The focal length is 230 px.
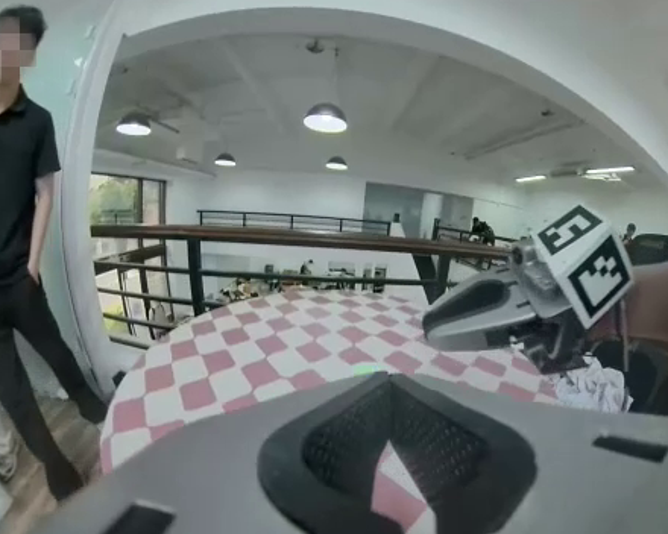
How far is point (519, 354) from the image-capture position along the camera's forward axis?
494 millimetres

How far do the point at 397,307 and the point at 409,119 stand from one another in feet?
16.312

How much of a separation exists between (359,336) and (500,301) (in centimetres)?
48.6

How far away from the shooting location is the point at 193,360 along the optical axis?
0.503 meters

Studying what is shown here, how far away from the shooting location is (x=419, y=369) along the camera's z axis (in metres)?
0.484

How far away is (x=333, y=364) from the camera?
51.2 cm

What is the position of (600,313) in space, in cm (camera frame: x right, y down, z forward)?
(19.9, 3.8, 10.0)

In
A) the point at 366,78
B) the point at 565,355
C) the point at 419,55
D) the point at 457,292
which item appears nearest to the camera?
the point at 565,355

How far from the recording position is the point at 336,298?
3.011 ft

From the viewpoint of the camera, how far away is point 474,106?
3069mm

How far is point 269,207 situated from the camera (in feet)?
20.288

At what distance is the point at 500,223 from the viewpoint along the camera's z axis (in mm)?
5571

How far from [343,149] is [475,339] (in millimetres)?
6163

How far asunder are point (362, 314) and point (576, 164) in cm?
663.6

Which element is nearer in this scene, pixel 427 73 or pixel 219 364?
pixel 219 364

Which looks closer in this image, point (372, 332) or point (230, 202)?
point (372, 332)

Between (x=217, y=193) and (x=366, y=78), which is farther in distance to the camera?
(x=217, y=193)

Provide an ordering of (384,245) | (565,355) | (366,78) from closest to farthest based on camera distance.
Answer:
(565,355)
(384,245)
(366,78)

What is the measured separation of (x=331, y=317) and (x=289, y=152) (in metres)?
5.890

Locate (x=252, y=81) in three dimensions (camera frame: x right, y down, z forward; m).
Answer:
(-1.563, -3.171, 3.376)

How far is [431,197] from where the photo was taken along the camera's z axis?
228.01 inches

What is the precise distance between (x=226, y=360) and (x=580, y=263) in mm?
629

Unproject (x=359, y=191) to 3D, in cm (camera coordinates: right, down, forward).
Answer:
(61.7, -199.6, 589.5)
